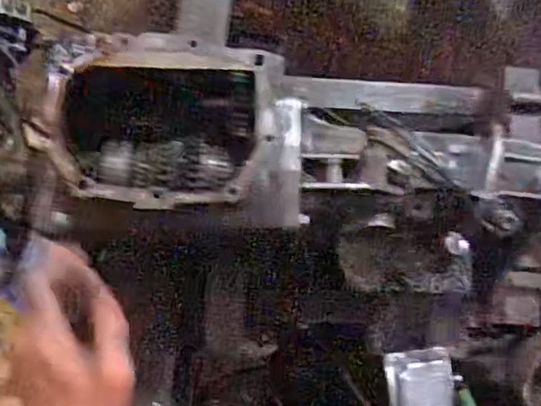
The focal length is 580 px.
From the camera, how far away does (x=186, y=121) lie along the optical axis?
22.56 inches

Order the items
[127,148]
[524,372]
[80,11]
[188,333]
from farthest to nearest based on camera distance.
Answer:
[80,11], [188,333], [524,372], [127,148]

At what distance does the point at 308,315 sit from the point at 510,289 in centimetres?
24.5

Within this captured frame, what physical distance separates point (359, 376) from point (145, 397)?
25.7cm

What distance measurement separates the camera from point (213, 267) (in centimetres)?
71.6

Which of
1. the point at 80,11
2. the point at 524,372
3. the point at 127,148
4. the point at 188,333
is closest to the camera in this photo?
the point at 127,148

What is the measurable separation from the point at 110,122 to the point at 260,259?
9.96 inches

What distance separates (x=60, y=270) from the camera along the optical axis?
0.421 meters

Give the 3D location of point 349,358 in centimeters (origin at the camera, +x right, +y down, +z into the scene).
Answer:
(9.9, 19.5, 71.4)

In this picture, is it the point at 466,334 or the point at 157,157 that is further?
the point at 466,334

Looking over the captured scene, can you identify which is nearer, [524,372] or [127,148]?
[127,148]

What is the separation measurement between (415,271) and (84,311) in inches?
16.00

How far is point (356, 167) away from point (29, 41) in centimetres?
101.9

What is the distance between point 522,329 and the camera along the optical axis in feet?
2.070

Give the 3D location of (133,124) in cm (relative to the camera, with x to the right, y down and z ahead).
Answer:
(-12.9, -7.4, 57.1)

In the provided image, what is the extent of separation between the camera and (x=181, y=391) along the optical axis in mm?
698

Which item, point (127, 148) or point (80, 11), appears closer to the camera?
point (127, 148)

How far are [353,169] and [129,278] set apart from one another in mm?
293

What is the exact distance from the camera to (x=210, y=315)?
28.12 inches

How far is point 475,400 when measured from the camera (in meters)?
0.648

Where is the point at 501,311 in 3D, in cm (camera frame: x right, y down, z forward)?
(26.4, 12.4, 64.0)

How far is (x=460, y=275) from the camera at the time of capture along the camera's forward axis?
0.663 m

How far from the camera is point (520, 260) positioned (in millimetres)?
620
